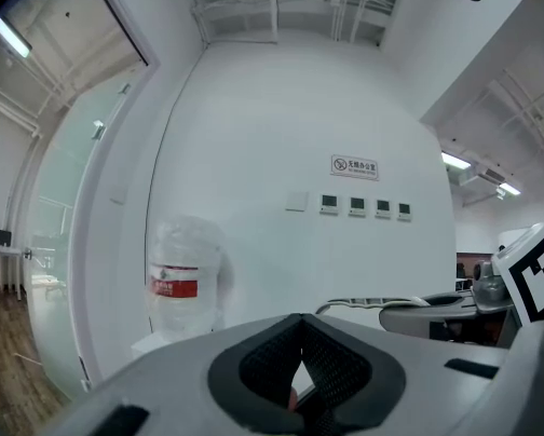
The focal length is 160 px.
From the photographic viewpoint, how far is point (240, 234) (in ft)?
2.367

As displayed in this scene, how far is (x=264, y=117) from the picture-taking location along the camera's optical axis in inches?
34.45

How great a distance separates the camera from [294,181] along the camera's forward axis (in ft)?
2.477

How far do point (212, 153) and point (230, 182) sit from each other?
0.219 metres

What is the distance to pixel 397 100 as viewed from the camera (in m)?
0.853

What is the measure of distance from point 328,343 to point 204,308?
0.561m

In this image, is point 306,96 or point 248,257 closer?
point 248,257

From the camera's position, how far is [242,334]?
7.6 cm

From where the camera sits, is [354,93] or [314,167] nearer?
[314,167]

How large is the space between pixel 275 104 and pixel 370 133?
0.585 meters

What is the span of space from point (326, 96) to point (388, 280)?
1.127 metres

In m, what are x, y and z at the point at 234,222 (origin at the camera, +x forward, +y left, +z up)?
(0.737, 0.168, -0.021)

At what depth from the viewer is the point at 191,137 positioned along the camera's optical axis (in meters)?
0.895

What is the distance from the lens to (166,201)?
2.648 ft

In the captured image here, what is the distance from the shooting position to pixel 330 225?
687 mm

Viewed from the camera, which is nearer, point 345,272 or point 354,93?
point 345,272

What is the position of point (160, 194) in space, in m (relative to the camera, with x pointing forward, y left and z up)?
(0.822, 0.606, 0.134)

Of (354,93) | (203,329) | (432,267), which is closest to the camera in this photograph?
(203,329)

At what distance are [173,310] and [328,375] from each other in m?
0.541

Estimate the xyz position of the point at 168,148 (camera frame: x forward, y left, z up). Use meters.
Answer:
(0.897, 0.624, 0.422)

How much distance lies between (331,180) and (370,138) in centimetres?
38.7

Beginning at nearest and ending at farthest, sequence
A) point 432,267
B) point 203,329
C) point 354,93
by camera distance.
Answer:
point 203,329 < point 432,267 < point 354,93

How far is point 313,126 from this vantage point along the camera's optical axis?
2.713 ft
